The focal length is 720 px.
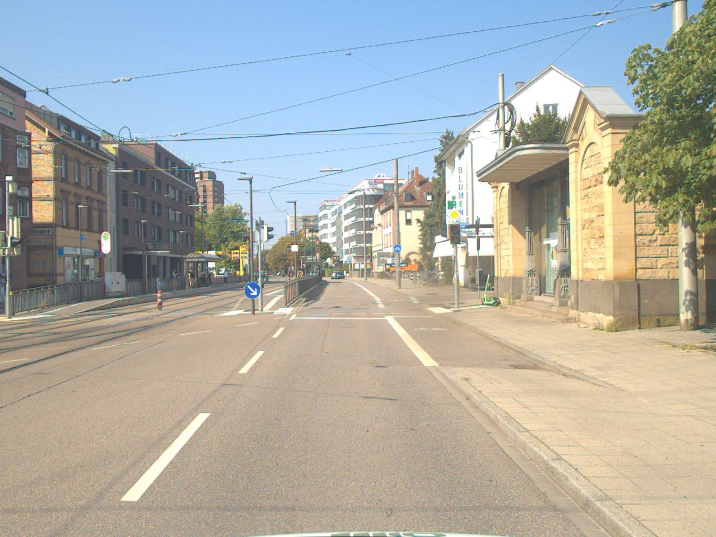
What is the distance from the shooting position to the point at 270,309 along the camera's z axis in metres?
30.1

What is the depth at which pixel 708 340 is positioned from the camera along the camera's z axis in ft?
44.3

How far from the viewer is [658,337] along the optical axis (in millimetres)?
14618

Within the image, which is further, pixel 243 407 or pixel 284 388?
pixel 284 388

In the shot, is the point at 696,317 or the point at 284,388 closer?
the point at 284,388

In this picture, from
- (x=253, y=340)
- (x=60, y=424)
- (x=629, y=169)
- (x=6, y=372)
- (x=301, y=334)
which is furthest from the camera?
(x=301, y=334)

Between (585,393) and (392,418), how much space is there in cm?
272

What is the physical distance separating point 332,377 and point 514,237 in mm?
15395

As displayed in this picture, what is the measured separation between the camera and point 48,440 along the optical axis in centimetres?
683

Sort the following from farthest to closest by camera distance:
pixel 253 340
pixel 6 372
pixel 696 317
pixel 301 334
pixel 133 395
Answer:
1. pixel 301 334
2. pixel 253 340
3. pixel 696 317
4. pixel 6 372
5. pixel 133 395

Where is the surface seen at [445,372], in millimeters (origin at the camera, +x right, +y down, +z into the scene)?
(1347, 1534, 11231)

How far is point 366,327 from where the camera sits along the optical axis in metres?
20.6

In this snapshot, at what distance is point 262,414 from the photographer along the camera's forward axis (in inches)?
307

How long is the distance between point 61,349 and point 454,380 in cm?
983

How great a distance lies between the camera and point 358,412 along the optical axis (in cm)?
800

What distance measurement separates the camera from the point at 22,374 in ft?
39.2

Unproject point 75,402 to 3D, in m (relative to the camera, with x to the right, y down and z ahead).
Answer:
(-3.43, 1.56, 8.75)

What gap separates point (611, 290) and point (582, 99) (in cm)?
455

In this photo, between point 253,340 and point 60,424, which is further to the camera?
point 253,340

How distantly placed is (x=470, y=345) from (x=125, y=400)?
882 cm

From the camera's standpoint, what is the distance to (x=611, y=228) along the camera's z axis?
16052mm

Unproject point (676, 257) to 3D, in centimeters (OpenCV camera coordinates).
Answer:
(696, -24, 1588)

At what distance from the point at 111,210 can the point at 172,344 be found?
203ft
